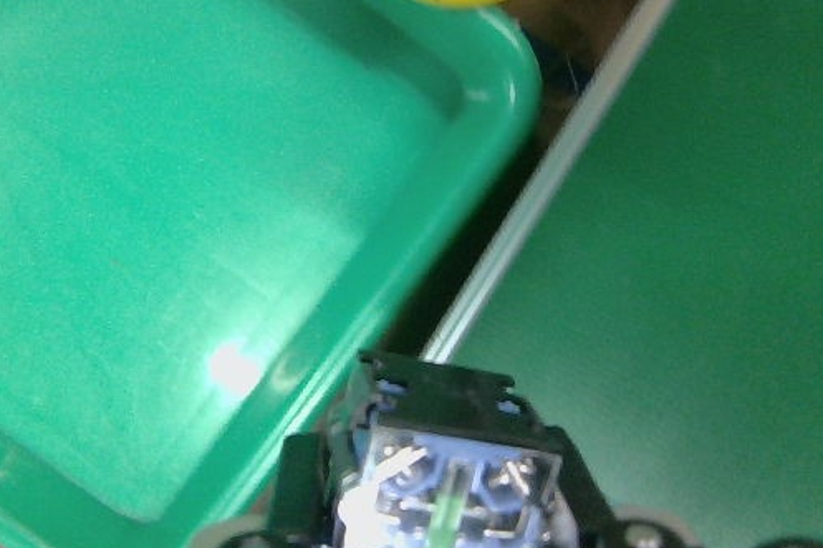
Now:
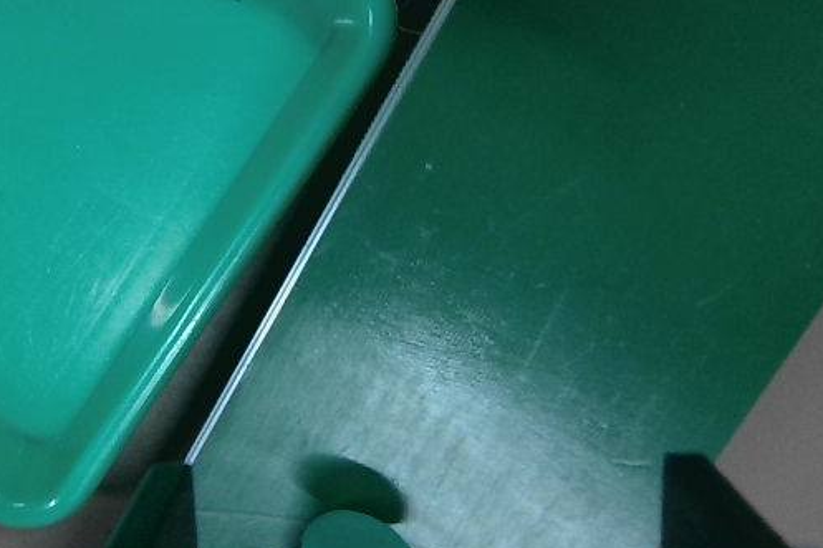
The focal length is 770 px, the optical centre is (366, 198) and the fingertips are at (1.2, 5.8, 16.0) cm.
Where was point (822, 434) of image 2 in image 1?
out of view
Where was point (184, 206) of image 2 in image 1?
[301, 281]
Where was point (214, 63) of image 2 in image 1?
[340, 133]
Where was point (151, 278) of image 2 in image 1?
[265, 355]
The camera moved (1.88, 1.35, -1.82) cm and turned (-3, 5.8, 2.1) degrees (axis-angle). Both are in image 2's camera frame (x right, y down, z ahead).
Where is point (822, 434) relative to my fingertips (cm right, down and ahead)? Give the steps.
Same point in image 1: out of view, so can't triangulate
Depth ≈ 33.0 cm
Right of the camera = (x - centre x) * depth / focal length = (822 - 366) * 33.0 / 770 = 19.5 cm
Down from the camera = (y - centre y) * depth / focal length = (434 - 198) * 33.0 / 770 = 10.1 cm
Offset = (right, down, depth) - fingertips = (19.5, 10.1, 33.0) - (1.2, 5.8, 16.0) = (18.3, 4.3, 17.0) cm
Would the fingertips close on that exact spot? no
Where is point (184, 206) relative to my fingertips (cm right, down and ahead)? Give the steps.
Same point in image 1: (301, 281)
Lens distortion: small
Corrected for the turn = (301, 281) rotated by (3, -5.8, -2.1) degrees = (224, 245)
Shift in x = 224 - 184 = 40 px
Pixels from centre = 224 - 366 = -142 px
Depth = (focal length * move right - pixels from centre * move ahead) / shift = (770 * 1.88 - (-142) * (-1.82)) / 40 = (1447.6 - 258.44) / 40 = 1189.16 / 40 = 29.7 cm
Right of the camera = (x - centre x) * depth / focal length = (184 - 366) * 29.7 / 770 = -7.0 cm
Down from the camera = (y - centre y) * depth / focal length = (206 - 198) * 29.7 / 770 = 0.3 cm
Offset = (right, down, depth) - fingertips = (-7.0, 0.3, 29.7) - (1.2, 5.8, 16.0) = (-8.2, -5.5, 13.7) cm
Would the fingertips close on that exact spot? no
